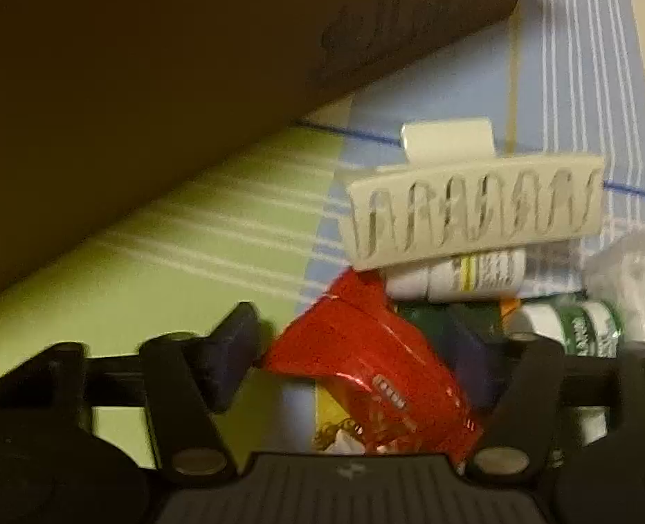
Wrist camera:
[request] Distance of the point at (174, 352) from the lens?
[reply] 10.0 cm
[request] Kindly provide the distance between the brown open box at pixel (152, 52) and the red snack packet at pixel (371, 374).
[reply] 10.9 cm
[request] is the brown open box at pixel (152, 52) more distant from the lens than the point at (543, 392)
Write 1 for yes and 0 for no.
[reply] 1
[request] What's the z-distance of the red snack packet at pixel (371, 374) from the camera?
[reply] 14.0 cm
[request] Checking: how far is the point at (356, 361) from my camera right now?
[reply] 14.3 cm
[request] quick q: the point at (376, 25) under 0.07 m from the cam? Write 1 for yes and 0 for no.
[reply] 0
